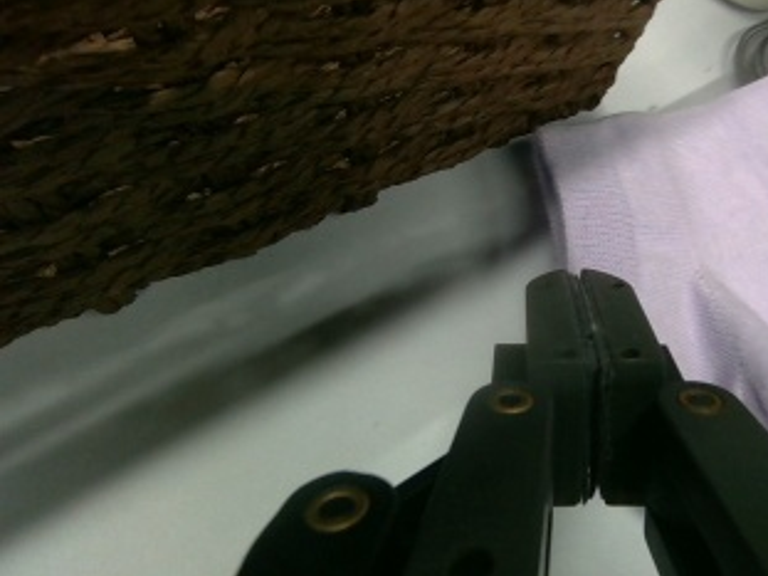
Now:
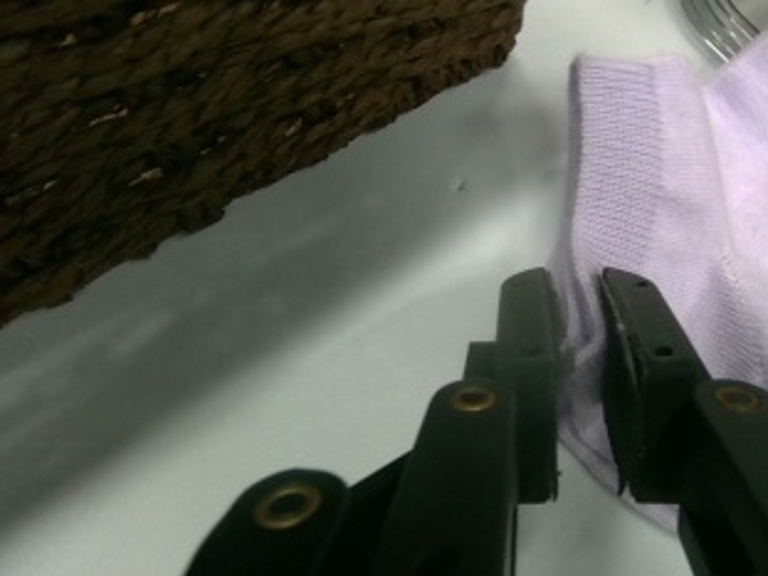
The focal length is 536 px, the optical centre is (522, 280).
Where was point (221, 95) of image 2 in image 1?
[408, 110]
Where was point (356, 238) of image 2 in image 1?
[470, 234]
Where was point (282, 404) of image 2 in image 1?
[408, 358]
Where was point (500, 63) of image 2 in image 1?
[593, 107]
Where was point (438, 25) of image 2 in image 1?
[560, 75]
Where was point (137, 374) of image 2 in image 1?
[298, 319]
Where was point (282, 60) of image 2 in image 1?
[454, 90]
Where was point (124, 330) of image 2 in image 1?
[289, 283]
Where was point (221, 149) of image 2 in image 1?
[394, 151]
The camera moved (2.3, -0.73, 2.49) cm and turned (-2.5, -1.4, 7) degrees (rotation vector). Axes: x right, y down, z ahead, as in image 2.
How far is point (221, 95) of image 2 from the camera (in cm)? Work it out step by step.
In image 1: (408, 110)
Lens distortion: small
With the camera's turn undone = (408, 110) rotated by (2.5, 1.4, -7) degrees = (399, 100)
Parallax in x = 399 - 221 = 178 px
Pixels from centre = 399 - 522 = -123 px
Depth = (focal length × move right - pixels from centre × move ahead) / parallax = (536 × 2.3 - (-123) × 2.49) / 178 = (1232.8 - (-306.27)) / 178 = 1539.07 / 178 = 8.6 cm
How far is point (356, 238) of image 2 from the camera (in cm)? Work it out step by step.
In image 1: (470, 234)
Lens distortion: small
With the camera's turn undone = (470, 234) rotated by (2.5, 1.4, -7) degrees = (476, 216)
Parallax in x = 476 - 356 = 120 px
Pixels from centre = 476 - 522 = -46 px
Depth = (focal length × move right - pixels from centre × move ahead) / parallax = (536 × 2.3 - (-46) × 2.49) / 120 = (1232.8 - (-114.54)) / 120 = 1347.34 / 120 = 11.2 cm
